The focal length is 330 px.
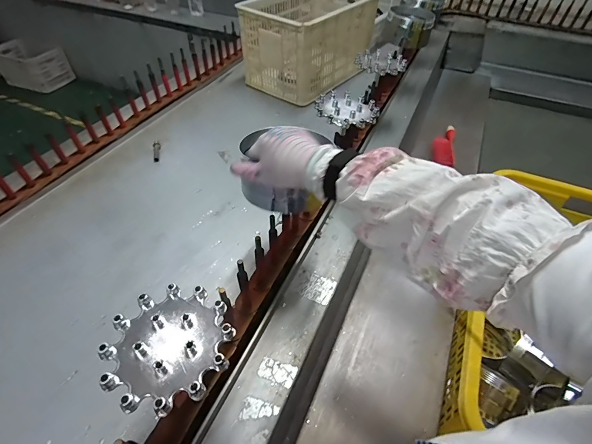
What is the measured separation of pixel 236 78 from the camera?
4.127 feet

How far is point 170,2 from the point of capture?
7.560ft

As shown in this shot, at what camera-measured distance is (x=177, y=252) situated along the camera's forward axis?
0.70 m

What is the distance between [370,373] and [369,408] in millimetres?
70

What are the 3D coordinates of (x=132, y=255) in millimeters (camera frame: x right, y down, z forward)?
(-348, 71, 696)

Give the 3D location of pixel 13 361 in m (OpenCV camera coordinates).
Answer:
(-0.511, 0.252, 0.589)

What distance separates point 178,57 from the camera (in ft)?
7.86

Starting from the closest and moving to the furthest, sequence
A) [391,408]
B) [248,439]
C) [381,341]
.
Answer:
[248,439] < [391,408] < [381,341]

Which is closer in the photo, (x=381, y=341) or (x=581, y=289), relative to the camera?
(x=581, y=289)

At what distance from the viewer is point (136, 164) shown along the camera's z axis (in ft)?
2.90

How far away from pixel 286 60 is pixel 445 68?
3.055ft

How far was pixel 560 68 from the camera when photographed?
1365mm

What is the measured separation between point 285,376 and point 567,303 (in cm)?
42.5

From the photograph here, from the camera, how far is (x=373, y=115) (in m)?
0.74

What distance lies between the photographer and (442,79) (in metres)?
1.56

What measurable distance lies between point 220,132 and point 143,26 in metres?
1.96

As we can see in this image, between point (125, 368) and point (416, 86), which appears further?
point (416, 86)

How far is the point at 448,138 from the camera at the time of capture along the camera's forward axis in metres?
1.24

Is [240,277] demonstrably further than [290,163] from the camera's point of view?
Yes

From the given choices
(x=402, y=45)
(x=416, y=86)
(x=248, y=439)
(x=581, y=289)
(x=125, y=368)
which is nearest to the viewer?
(x=581, y=289)

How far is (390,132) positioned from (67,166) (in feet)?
3.06

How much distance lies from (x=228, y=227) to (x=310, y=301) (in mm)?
266

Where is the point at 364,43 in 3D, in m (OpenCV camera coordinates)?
(0.268, -0.691, 1.264)
